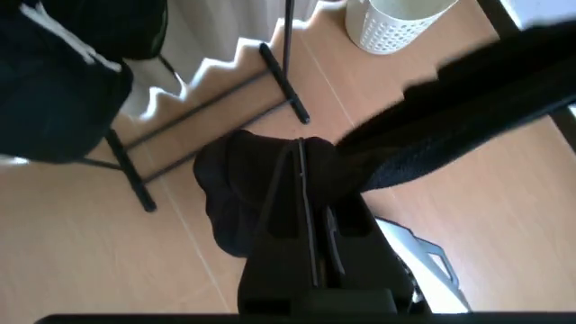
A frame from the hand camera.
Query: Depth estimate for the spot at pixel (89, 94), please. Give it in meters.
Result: 0.484 m
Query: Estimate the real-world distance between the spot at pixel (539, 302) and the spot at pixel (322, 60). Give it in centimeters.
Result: 132.2 cm
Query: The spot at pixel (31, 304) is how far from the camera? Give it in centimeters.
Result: 114.4 cm
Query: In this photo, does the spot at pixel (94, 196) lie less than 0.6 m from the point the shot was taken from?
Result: no
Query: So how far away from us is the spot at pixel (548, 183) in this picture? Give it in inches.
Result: 48.5 in
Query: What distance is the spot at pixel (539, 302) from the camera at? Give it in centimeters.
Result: 115.3 cm
